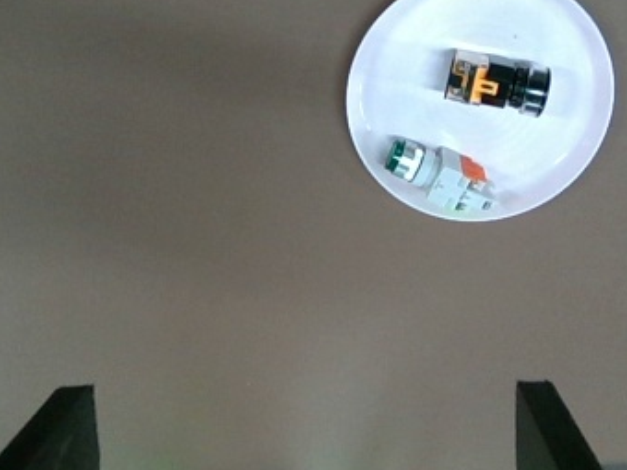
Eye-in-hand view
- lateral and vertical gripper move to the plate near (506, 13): 4.7 inches to the right, 4.2 inches up
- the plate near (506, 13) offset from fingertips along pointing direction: 13.3 inches
